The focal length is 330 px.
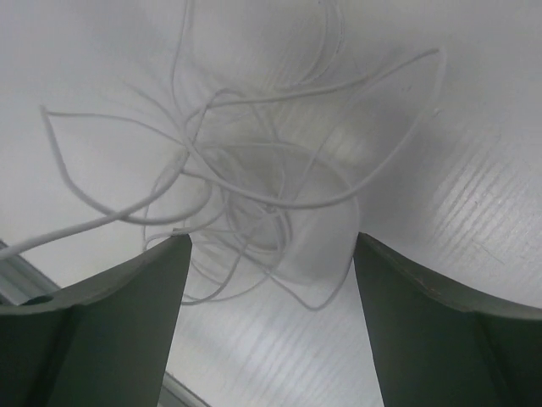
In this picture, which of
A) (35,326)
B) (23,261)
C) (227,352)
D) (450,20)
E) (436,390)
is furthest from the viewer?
(23,261)

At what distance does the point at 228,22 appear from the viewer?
0.503 ft

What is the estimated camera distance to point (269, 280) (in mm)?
175

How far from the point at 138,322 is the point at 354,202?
4.05 inches

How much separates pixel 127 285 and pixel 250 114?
0.101 m

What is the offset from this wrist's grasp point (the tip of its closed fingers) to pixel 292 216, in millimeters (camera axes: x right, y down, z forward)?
(12, -13, 14)

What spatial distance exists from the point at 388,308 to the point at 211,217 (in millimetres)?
103

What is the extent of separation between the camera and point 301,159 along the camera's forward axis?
0.514 feet

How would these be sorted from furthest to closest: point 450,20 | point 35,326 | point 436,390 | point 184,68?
point 184,68 → point 450,20 → point 436,390 → point 35,326

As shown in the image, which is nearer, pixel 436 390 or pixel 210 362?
pixel 436 390

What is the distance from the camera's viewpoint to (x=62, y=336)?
0.202ft

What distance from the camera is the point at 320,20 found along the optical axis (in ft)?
0.465

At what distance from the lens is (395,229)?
15.0 centimetres

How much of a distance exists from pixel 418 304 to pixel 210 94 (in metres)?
0.132

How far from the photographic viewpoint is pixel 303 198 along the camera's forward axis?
160 mm

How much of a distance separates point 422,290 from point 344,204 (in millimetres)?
73

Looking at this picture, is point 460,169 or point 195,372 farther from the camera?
point 195,372

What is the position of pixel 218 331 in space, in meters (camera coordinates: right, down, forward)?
(-0.031, 0.072, 0.192)

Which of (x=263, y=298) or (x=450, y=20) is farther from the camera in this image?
(x=263, y=298)

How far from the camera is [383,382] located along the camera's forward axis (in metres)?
0.112

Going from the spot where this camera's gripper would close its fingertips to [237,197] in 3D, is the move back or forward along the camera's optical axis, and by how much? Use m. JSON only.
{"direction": "forward", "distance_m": 0.021}

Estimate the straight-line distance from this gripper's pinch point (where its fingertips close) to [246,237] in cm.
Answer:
2.7

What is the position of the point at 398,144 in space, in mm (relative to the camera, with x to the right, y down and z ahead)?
(55, -27, 143)

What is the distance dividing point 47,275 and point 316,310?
187mm

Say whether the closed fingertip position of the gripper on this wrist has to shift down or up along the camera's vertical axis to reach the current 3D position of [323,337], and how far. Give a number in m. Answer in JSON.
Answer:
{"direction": "down", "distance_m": 0.050}

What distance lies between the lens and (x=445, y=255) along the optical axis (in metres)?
0.146

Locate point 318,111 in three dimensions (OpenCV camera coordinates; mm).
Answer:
(21, -44, 150)
